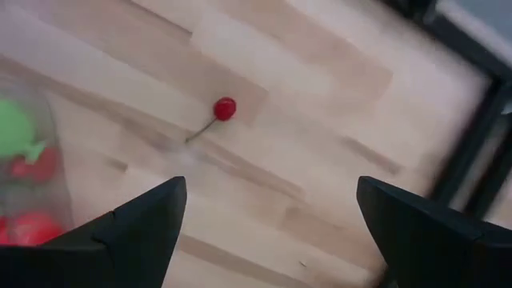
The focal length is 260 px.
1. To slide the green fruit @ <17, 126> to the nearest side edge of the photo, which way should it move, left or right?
Left.
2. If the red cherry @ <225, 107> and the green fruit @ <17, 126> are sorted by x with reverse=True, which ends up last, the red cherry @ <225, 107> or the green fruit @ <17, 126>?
The green fruit.
